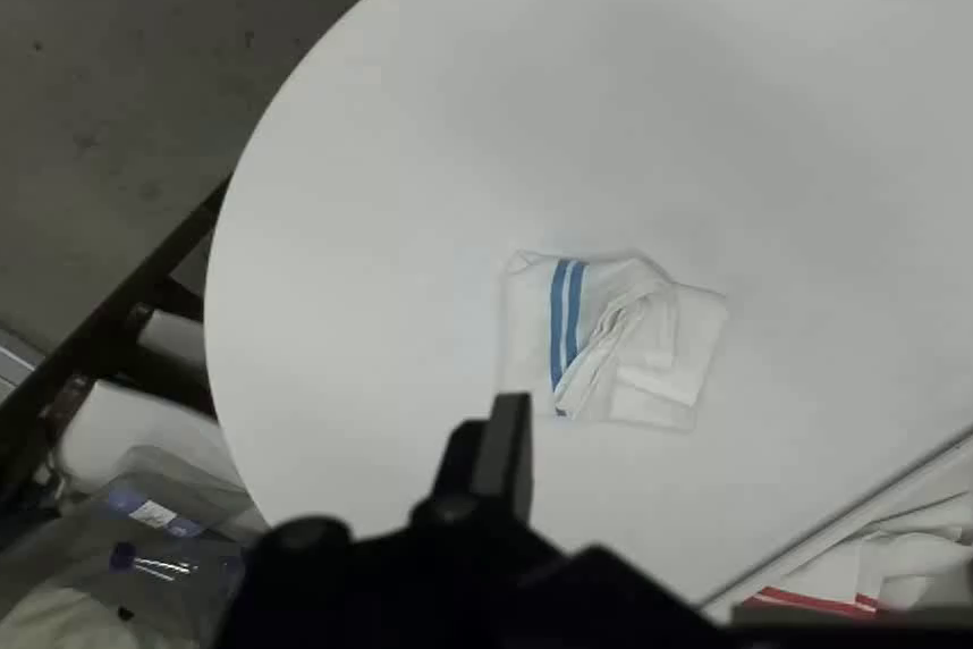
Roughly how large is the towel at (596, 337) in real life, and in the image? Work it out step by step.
Physical span ≈ 18.2 cm
Opposite edges: (505, 328), (715, 349)
Apparent span = √((715 - 505)² + (349 - 328)²) = 211 px
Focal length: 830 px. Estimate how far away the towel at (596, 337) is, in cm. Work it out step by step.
Distance = focal length × physical span / apparent span = 830 × 18.2 / 211 = 71.6 cm
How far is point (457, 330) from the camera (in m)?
0.732
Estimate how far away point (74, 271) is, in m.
1.599
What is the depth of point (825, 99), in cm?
61.5
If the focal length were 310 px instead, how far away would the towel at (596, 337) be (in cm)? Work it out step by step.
Distance = focal length × physical span / apparent span = 310 × 18.2 / 211 = 26.7 cm
